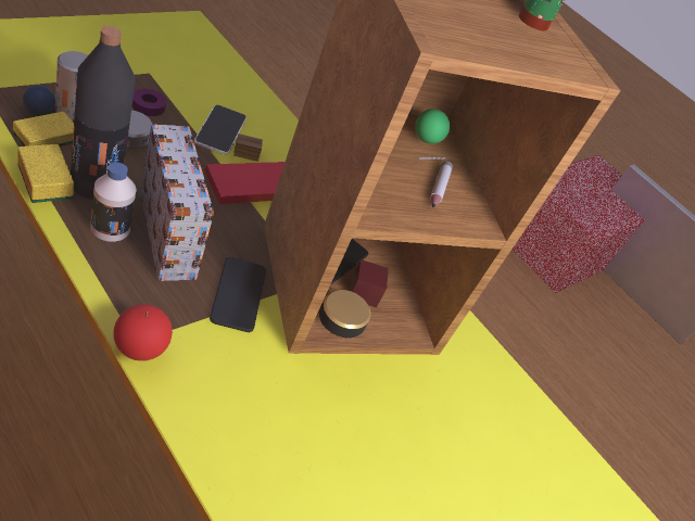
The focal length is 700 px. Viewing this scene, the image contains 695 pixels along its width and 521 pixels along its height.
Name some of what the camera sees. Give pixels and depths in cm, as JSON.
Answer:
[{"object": "sponge", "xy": [45, 129], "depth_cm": 129.4}, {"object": "phone", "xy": [220, 129], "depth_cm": 149.6}, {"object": "ball", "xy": [432, 126], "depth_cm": 113.6}, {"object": "box", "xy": [243, 181], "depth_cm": 138.4}]

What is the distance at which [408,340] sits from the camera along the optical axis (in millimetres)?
1237

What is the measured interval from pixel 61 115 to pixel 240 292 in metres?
0.506

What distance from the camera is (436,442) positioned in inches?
44.45

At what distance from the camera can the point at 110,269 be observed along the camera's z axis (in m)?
1.157

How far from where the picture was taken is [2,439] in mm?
1762

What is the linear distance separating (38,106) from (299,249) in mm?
600

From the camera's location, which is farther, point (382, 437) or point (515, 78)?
point (382, 437)

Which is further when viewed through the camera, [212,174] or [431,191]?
[212,174]

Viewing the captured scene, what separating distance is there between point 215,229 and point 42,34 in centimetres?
65.6

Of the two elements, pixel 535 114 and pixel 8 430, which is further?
pixel 8 430

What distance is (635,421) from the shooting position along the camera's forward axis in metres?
2.518

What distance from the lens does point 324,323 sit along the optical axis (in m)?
1.188

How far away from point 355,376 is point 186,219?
14.75 inches

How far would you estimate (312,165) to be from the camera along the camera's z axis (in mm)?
1100

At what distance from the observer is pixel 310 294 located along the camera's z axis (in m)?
1.074

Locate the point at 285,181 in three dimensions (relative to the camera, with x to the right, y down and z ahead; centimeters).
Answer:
(-10.9, -13.8, 123.1)

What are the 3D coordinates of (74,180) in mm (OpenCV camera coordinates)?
(-479, -140, 1237)
